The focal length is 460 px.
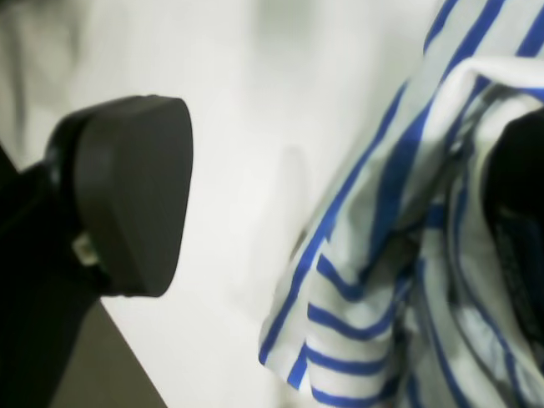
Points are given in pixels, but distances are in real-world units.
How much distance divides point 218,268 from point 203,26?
13.9cm

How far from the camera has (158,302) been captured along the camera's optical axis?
0.297m

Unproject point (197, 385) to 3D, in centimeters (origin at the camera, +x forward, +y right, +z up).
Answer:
(28.3, -4.2, -10.6)

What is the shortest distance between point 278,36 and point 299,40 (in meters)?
0.013

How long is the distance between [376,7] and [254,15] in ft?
0.231

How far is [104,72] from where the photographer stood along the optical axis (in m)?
0.314

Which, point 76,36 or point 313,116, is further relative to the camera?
point 76,36

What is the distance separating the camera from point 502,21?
0.564 feet

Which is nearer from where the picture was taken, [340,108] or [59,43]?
[340,108]

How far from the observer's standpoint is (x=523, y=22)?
0.550ft

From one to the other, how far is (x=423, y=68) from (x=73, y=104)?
247mm

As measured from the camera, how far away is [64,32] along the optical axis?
33.3cm

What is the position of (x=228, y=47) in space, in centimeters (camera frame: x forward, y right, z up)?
(25.6, -2.4, 8.7)

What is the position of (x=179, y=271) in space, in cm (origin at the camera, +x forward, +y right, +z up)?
(28.5, -5.3, -4.0)

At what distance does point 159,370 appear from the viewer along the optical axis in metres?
0.299

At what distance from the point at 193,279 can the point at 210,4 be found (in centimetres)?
15.9

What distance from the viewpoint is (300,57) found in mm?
231

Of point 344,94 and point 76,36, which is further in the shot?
point 76,36

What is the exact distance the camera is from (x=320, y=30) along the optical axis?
22.3cm

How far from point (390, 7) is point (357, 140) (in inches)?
2.50

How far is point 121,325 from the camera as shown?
0.316 metres
